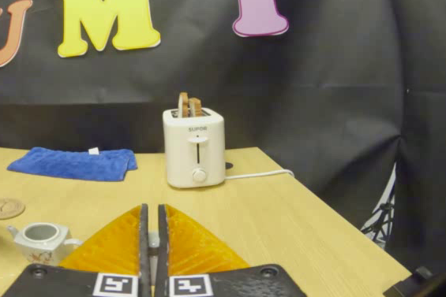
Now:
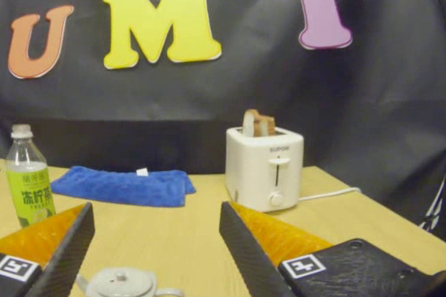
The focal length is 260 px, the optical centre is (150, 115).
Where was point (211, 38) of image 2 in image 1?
[151, 28]
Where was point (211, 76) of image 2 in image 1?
[152, 62]
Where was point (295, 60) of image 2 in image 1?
[230, 47]
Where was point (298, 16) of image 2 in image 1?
[234, 6]
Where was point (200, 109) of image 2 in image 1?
[142, 93]
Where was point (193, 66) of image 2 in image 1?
[135, 53]
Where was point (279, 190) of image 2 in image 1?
[201, 167]
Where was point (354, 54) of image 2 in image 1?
[295, 42]
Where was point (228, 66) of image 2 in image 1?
[167, 53]
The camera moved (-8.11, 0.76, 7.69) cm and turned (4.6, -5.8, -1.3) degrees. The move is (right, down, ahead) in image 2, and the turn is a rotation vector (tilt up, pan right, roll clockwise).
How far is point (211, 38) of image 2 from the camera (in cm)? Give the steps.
Same point in image 1: (151, 28)
Lens distortion: too large to triangulate
Depth ≈ 66.5 cm
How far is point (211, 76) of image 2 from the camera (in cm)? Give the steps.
Same point in image 1: (152, 62)
Lens distortion: too large to triangulate
Depth ≈ 66.9 cm
